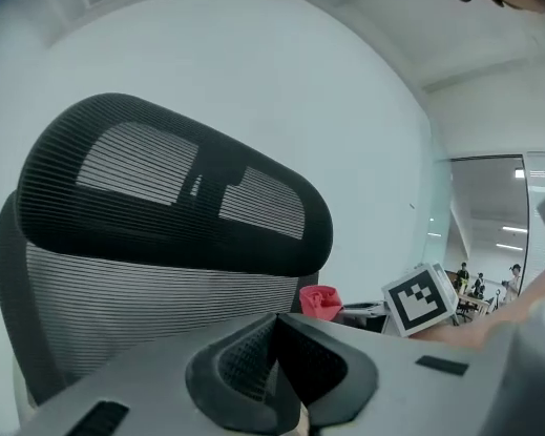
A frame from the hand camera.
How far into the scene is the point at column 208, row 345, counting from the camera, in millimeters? 57 mm.
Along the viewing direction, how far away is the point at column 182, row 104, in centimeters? 41.5 cm.
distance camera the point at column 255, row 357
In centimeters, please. 7.0 cm.
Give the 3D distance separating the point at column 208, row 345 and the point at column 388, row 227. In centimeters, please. 100.8 cm.
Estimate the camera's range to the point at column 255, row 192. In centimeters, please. 20.8 cm.
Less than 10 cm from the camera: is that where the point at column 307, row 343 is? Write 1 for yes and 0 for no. 1
